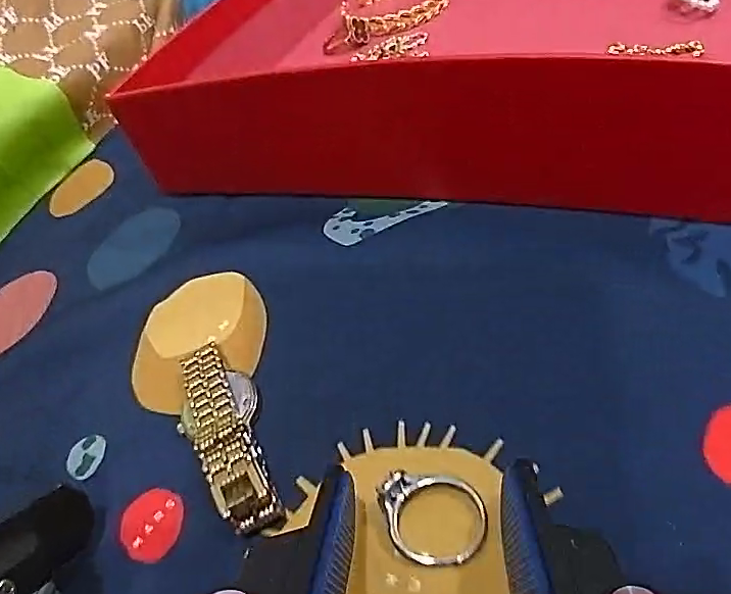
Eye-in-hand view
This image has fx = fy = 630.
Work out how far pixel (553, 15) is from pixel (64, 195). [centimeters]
~24.1 cm

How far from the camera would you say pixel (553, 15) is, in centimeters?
Looks like 25.5 cm.

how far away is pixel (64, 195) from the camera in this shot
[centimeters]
That's 27.8 cm.

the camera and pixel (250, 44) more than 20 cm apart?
Yes.

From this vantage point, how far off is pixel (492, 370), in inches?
I'd say 5.6 in.

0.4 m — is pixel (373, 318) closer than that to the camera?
Yes.

